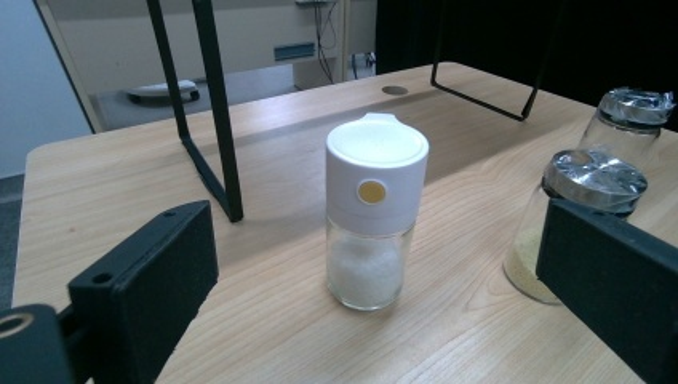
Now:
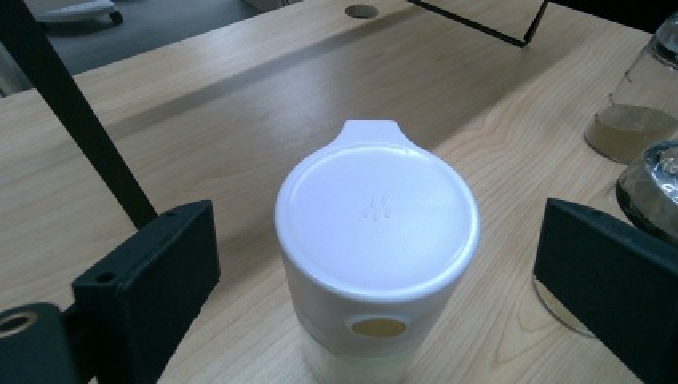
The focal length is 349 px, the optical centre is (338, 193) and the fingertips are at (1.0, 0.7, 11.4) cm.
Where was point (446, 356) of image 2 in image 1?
[429, 300]
